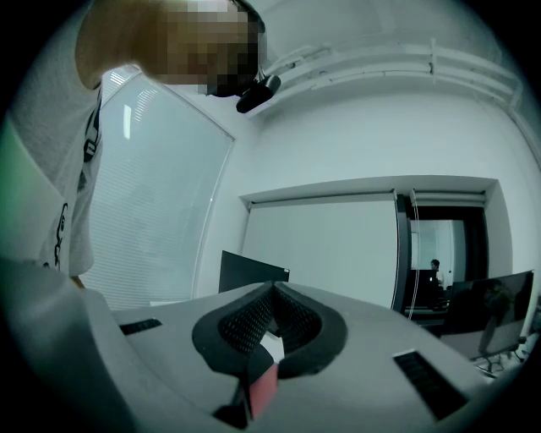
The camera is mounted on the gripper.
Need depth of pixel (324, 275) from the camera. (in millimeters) 827
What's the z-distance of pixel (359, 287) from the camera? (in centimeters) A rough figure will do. 67
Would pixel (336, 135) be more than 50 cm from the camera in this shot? Yes.
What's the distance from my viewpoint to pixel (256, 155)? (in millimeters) 1512
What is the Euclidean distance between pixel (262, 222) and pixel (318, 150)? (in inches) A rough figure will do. 34
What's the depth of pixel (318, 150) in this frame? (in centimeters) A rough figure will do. 100
